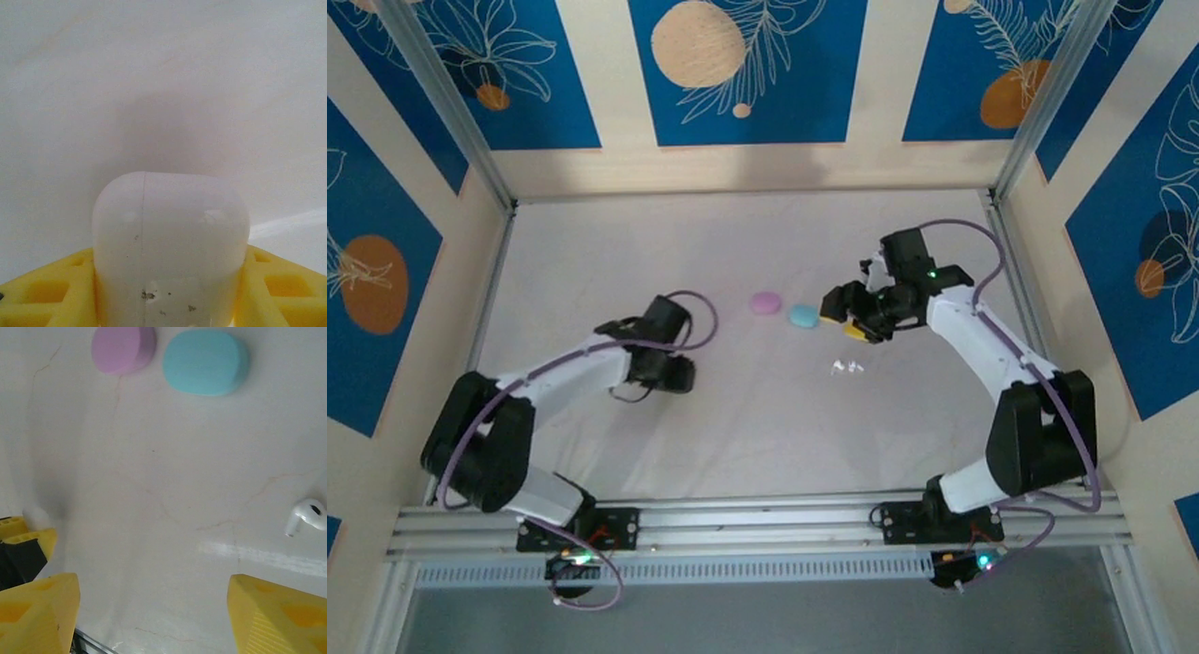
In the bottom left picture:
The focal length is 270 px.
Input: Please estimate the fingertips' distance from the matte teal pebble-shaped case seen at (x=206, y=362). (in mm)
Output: 147 millimeters
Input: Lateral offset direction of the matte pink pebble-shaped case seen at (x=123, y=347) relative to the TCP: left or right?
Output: left
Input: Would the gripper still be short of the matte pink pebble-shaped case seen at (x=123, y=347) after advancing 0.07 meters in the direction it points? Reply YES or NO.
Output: YES
